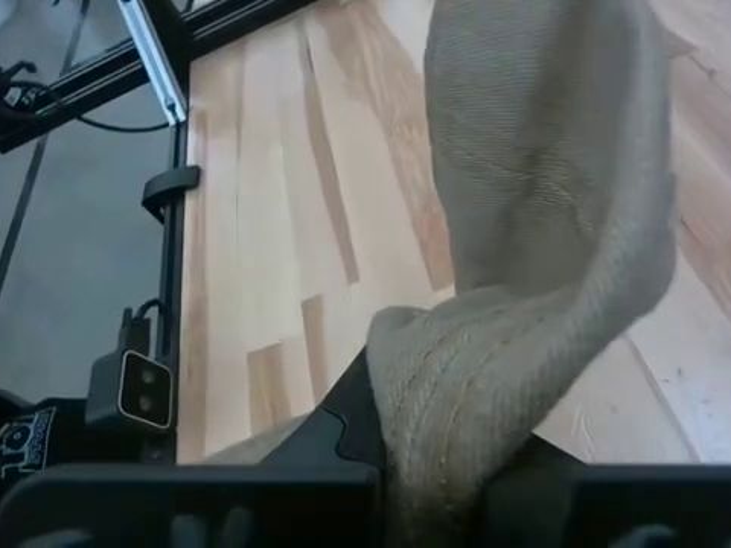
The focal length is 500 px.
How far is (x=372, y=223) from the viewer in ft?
1.165

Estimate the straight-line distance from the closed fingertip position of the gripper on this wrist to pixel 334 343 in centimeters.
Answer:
20.8

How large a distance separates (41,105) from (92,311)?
1328mm

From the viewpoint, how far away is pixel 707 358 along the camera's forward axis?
9.61 inches

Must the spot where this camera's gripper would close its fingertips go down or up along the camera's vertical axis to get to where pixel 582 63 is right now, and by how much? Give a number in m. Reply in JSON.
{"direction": "up", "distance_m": 0.065}

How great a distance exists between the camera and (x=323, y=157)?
16.08 inches

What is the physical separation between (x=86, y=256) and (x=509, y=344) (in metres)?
2.170

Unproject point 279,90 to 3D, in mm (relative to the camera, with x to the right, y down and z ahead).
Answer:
(-85, -180, 481)

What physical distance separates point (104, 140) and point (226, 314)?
7.981ft

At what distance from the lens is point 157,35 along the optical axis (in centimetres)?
50.6

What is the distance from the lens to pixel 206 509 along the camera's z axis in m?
0.035

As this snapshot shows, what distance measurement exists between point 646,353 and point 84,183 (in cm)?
248.1

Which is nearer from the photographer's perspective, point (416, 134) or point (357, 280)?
point (357, 280)

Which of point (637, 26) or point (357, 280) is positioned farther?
point (357, 280)

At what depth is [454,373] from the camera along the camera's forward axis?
77 millimetres

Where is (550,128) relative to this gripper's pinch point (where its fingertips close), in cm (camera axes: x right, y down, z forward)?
(3.7, -5.2, 0.5)

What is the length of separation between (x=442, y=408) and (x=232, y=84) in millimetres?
517

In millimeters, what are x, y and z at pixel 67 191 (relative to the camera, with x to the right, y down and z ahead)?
(-1395, -389, 2236)

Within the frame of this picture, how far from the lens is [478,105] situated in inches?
4.66

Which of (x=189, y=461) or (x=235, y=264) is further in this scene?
(x=235, y=264)

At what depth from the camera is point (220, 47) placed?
1.856 ft

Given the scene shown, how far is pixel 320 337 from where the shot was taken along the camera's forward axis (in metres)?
0.319

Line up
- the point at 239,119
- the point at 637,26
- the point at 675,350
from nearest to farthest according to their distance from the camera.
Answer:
the point at 637,26 → the point at 675,350 → the point at 239,119

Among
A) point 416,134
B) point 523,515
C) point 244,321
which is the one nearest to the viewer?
point 523,515

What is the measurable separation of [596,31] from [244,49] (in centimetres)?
51.5

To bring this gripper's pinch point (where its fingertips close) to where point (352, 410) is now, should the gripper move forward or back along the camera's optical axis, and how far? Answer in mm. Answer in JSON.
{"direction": "back", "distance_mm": 36}

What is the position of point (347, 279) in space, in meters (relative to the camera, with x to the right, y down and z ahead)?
(-0.012, 0.004, 0.336)
